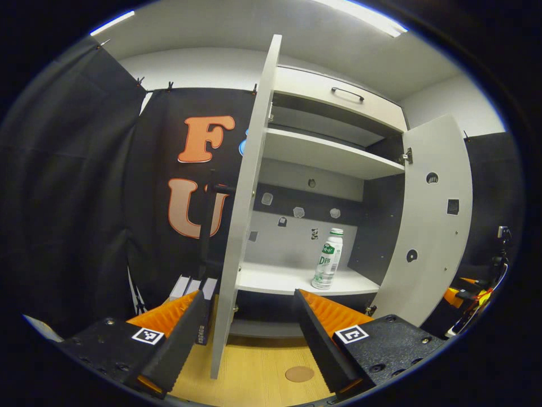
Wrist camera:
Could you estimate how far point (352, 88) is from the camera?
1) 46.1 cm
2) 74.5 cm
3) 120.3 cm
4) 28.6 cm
1
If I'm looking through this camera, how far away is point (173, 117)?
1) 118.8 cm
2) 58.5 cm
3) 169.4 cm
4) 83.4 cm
4
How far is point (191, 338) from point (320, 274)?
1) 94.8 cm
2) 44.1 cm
2
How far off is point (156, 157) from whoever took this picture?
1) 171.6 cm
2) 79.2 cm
2
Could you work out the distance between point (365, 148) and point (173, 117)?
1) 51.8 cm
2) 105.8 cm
2
